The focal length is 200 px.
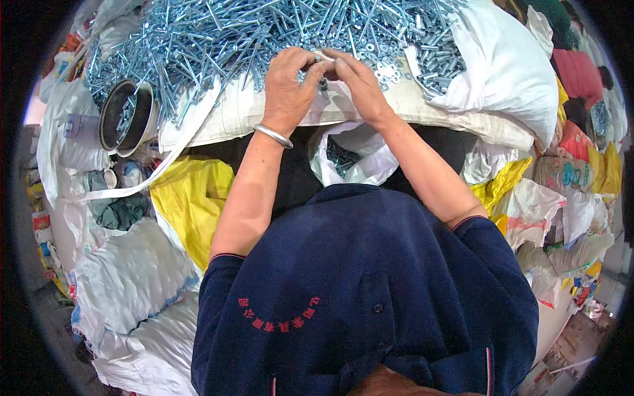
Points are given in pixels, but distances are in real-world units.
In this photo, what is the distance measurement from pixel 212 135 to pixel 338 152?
557mm

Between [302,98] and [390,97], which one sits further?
[390,97]

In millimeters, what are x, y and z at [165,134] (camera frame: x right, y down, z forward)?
(-395, -148, 361)

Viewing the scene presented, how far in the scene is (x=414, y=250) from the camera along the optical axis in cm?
23.0

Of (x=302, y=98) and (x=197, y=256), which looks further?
(x=197, y=256)

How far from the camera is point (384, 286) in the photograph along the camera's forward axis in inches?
7.98

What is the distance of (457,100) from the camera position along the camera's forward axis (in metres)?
0.321

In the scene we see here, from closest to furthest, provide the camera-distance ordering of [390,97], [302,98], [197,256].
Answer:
[302,98], [390,97], [197,256]

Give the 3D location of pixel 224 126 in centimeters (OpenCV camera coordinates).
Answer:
(-21.3, -14.2, 36.5)

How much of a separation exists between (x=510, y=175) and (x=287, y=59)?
86.3 cm

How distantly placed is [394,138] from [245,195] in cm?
23.5

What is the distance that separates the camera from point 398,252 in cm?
23.1

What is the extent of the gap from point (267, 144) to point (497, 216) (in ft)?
2.150

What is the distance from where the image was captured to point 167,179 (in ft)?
1.553

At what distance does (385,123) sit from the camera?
0.283 m

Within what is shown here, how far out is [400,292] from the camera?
200mm

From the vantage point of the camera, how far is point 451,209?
0.944 feet

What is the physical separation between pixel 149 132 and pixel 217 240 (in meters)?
0.360

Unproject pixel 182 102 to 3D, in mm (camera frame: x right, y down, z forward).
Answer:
(-341, -221, 350)

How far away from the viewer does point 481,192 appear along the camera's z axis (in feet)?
2.158

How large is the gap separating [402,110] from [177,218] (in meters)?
0.613

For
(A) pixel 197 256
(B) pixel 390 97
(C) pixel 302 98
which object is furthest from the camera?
(A) pixel 197 256
